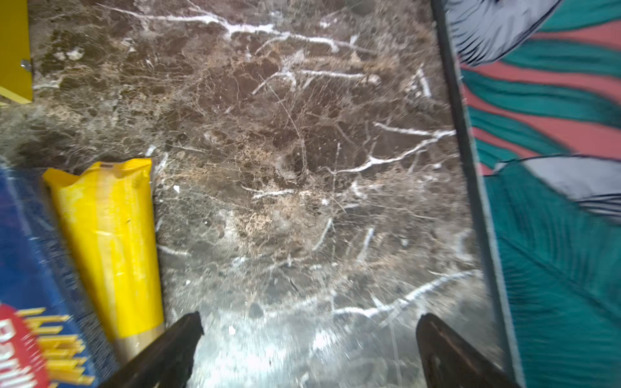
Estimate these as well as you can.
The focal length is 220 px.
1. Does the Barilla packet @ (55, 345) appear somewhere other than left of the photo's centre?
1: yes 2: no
2: no
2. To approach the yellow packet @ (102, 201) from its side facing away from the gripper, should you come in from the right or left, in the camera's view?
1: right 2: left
2: left
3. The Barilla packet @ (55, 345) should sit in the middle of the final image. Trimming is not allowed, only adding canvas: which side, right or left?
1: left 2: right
1: left
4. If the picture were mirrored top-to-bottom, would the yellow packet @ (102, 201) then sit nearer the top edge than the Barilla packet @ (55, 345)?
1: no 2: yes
1: no
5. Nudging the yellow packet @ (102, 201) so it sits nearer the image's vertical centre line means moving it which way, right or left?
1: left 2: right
2: right
